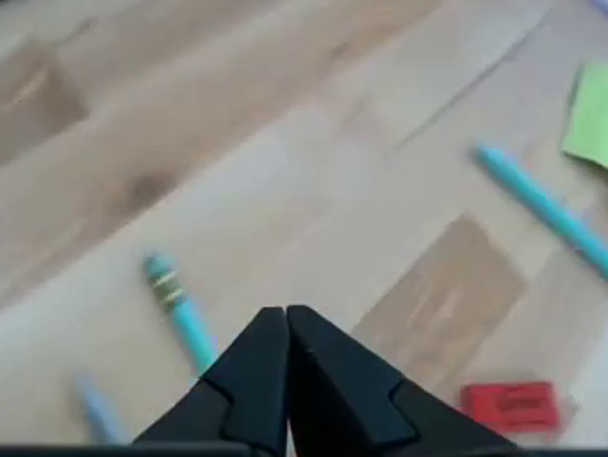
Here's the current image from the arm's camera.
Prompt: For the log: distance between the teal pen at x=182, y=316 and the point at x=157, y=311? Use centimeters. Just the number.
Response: 0.9

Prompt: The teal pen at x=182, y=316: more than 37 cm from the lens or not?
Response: no

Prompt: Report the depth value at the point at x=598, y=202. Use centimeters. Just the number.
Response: 32.7

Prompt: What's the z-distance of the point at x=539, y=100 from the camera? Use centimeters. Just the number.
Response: 33.5

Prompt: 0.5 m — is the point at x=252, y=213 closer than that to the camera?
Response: yes

